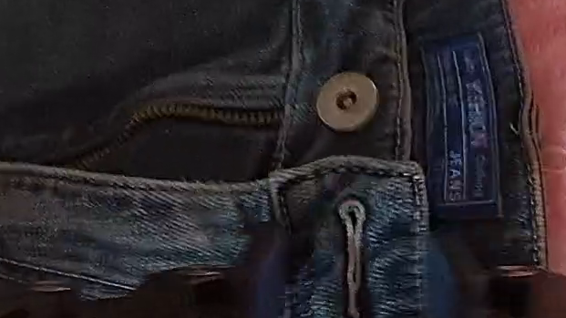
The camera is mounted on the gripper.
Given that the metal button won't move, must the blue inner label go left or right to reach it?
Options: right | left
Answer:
left
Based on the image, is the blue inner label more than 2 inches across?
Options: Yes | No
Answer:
No
